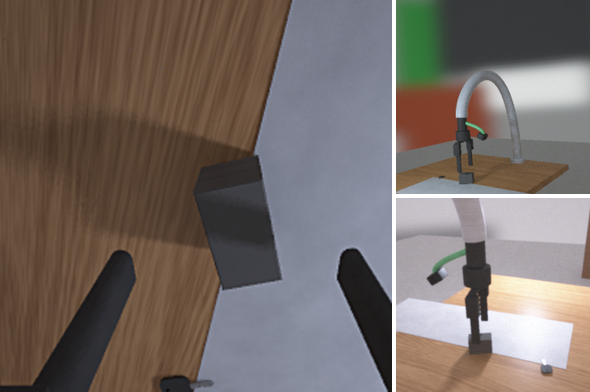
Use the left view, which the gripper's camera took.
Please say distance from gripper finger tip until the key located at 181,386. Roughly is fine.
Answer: 18 centimeters.
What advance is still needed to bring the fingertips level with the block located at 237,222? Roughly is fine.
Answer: 2 centimeters.
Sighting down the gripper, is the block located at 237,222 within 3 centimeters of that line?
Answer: Yes.
